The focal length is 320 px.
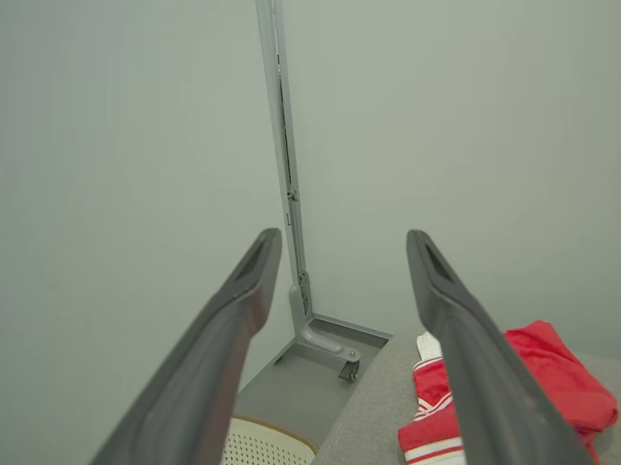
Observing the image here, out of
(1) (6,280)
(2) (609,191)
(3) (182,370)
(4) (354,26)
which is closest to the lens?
(3) (182,370)

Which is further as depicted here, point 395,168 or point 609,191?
point 395,168

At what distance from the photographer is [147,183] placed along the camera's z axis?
1.871ft

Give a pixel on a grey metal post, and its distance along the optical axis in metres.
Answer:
(281,129), 0.862 metres

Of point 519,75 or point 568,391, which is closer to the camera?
point 568,391

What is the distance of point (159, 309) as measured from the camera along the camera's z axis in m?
0.616

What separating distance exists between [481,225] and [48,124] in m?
0.811

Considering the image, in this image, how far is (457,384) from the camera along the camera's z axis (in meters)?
0.066

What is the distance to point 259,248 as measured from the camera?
0.318ft

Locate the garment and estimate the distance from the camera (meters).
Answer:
[554,374], 0.364 meters

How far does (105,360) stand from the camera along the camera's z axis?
1.788 ft

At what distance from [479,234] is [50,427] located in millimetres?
863

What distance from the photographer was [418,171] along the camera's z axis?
2.443 feet

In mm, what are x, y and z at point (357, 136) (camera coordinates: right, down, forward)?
(122, -251, 805)

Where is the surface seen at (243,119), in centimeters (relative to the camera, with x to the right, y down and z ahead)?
(-15.5, -26.7, 73.9)

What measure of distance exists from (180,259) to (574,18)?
33.94 inches

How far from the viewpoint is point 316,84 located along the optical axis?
82.5cm

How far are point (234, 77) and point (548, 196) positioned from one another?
72.2 cm

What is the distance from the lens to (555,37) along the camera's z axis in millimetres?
525
